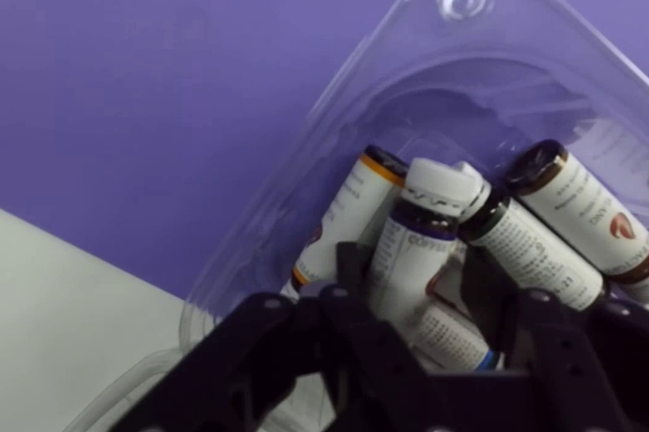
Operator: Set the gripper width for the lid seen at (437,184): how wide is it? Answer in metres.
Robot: ~0.016 m
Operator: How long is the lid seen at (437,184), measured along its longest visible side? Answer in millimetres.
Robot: ~22 mm
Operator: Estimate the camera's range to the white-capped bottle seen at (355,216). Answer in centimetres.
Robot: ~16.0 cm
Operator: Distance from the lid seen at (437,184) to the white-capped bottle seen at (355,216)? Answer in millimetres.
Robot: ~31 mm
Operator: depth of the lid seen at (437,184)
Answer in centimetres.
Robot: ~14.7 cm
